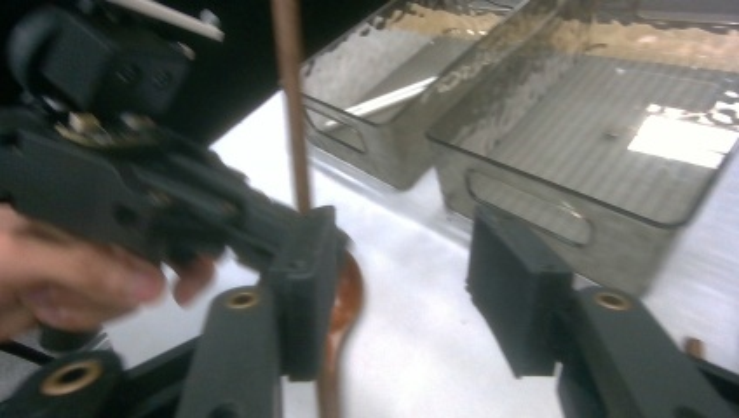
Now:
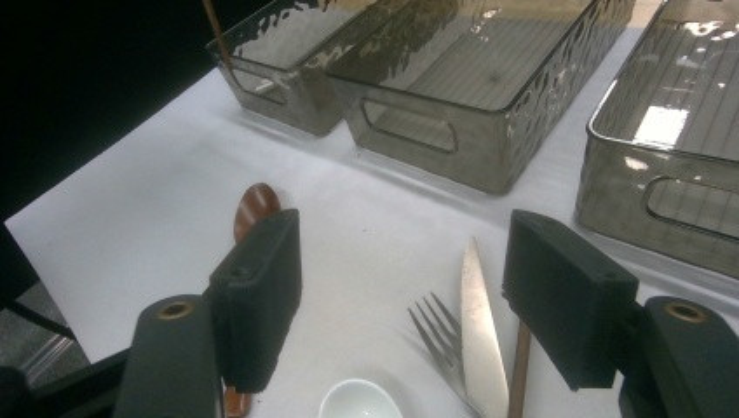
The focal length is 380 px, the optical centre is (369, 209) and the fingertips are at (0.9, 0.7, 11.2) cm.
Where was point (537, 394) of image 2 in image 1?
out of view
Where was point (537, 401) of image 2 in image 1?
out of view
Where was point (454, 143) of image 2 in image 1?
[589, 238]
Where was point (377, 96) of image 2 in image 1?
[490, 172]
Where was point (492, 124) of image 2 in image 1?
[659, 236]
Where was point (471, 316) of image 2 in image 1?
out of view
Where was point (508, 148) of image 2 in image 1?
[659, 254]
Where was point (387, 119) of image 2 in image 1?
[497, 193]
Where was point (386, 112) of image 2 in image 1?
[497, 187]
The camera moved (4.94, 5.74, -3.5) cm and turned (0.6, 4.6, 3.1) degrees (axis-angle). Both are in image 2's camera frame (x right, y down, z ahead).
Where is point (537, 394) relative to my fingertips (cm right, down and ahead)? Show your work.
In image 1: out of view, so can't triangulate
Depth by eye ≈ 19.0 cm
Right of the camera ≈ 8.5 cm
Down from the camera ≈ 9.4 cm
From the fingertips = (right, down, depth) − fingertips = (8.5, 9.4, 19.0) − (0.9, 0.7, 11.2) = (7.6, 8.7, 7.8) cm
Would the fingertips close on that exact spot? no
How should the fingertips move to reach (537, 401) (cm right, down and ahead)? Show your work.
In image 1: out of view, so can't triangulate
Depth by eye ≈ 18.8 cm
Right of the camera = (x − centre x) × depth / focal length = (537 − 369) × 18.8 / 380 = 8.3 cm
Down from the camera = (y − centre y) × depth / focal length = (401 − 209) × 18.8 / 380 = 9.5 cm
From the fingertips = (right, down, depth) − fingertips = (8.3, 9.5, 18.8) − (0.9, 0.7, 11.2) = (7.4, 8.8, 7.6) cm
Would the fingertips close on that exact spot? no
